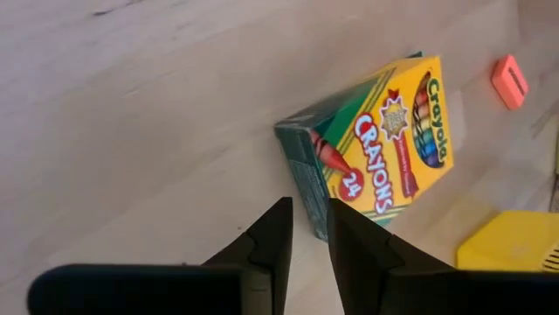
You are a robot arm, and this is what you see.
Are the gripper and the box at pixel (365,140) aligned to within 0.7 inches?

No

left/right distance from the fingertips to the eraser at pixel (509,81)
Reply in plain English.

For the fingers to line up with the eraser at pixel (509,81), the hand should shift 7.3 inches to the right.

From the camera's perspective on the wrist, up or down to point at the eraser at pixel (509,81)? Reply in plain English.

In the camera picture, the jaws need to travel toward the eraser at pixel (509,81) by going up.

Along the approach axis only, how far from the fingertips to the box at pixel (365,140)? Reply in plain English.

In the gripper's forward direction, the gap from the tips to the box at pixel (365,140) measures 1.4 inches.

